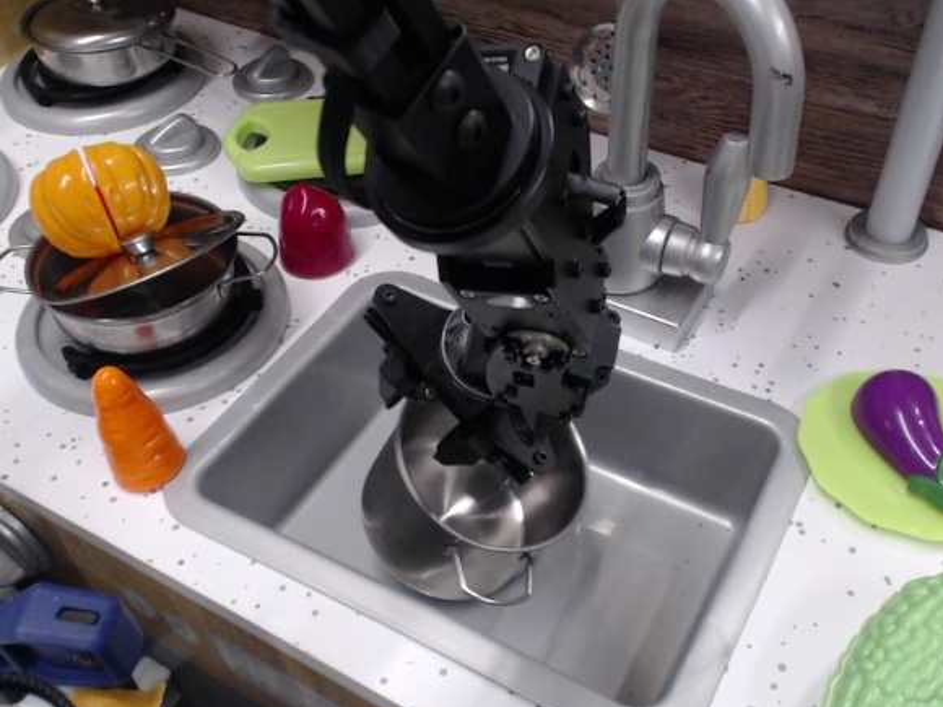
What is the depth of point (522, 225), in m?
0.230
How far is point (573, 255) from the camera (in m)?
0.269
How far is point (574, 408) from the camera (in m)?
0.342
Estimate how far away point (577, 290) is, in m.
0.276
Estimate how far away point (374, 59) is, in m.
0.186
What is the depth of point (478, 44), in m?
0.202
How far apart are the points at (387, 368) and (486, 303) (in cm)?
14.8
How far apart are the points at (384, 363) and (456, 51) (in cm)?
22.9
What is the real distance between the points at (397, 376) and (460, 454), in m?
0.044
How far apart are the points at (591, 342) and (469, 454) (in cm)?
14.0
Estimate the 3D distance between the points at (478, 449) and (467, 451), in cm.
0.6
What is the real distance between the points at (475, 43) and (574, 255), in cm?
8.2
